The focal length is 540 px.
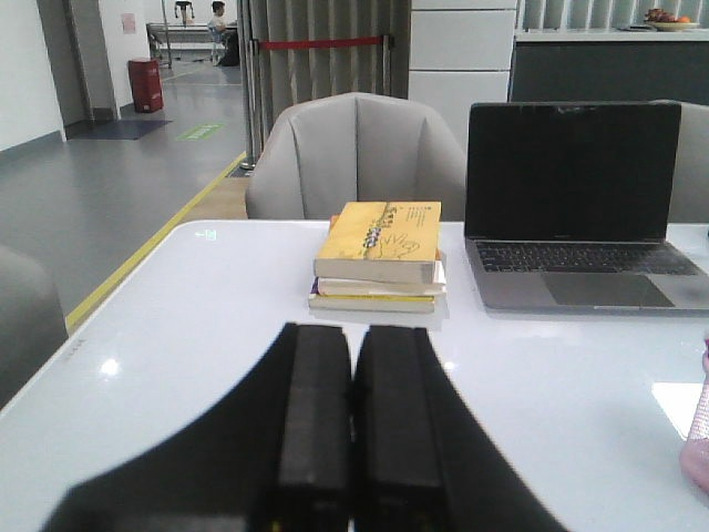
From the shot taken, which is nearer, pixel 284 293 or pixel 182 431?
pixel 182 431

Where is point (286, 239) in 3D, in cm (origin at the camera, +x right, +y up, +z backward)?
(-11.1, 0.2, -86.9)

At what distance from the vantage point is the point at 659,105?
0.780 metres

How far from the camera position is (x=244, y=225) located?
92.7 centimetres

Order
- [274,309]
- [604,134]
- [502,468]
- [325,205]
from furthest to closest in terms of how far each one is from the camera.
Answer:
[325,205] > [604,134] > [274,309] > [502,468]

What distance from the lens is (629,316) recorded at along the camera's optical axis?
0.642 meters

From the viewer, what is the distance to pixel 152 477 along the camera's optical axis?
6.7cm

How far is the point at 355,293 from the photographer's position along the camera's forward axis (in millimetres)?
659

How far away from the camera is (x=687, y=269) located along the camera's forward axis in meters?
0.733

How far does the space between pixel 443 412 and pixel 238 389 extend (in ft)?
0.109

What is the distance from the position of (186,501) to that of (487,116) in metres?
0.791

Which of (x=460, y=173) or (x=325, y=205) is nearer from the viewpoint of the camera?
(x=460, y=173)

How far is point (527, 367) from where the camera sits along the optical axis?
55.8 cm

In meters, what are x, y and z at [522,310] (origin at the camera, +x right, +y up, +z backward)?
(0.201, -0.084, -0.656)

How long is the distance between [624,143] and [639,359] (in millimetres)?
362

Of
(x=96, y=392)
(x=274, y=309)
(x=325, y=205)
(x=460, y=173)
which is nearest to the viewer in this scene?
(x=96, y=392)

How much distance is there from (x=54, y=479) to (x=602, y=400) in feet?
1.561

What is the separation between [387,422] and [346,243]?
612 millimetres

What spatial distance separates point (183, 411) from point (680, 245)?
743mm

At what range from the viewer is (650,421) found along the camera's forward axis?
1.587 feet

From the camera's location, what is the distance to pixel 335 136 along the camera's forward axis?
1177mm

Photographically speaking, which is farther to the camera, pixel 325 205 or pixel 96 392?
pixel 325 205

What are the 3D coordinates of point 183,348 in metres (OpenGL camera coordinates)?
(-0.189, -0.118, -0.598)
